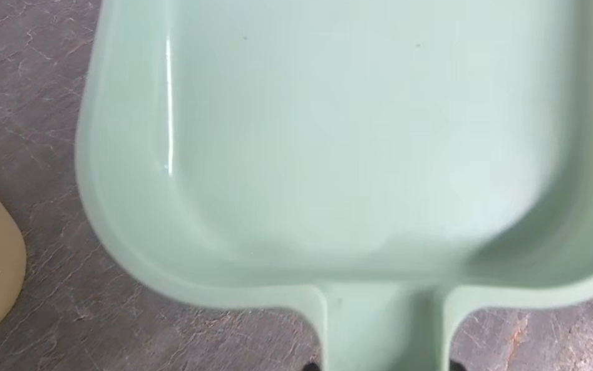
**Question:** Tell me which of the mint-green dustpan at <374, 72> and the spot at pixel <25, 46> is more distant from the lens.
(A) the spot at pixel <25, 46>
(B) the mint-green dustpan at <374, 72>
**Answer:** (A)

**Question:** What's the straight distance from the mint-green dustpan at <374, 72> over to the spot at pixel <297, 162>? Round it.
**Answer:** 3 cm

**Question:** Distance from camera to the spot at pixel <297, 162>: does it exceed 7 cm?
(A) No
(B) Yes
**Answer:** (B)

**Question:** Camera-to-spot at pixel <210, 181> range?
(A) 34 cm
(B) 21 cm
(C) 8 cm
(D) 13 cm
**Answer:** (D)

